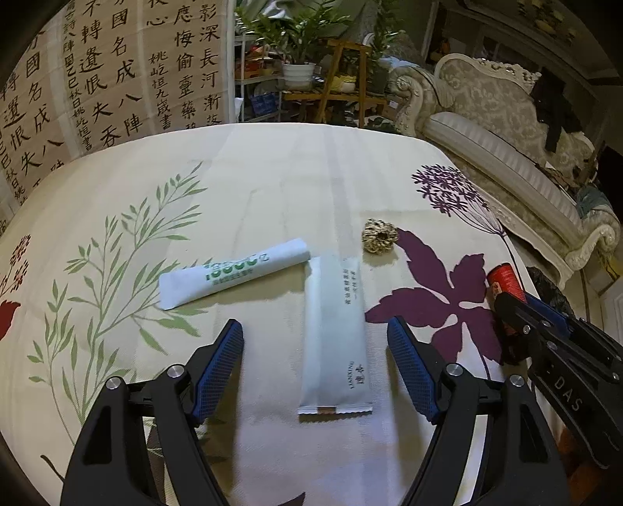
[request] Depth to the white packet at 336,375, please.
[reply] Approximately 0.106 m
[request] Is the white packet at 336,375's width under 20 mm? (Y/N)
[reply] N
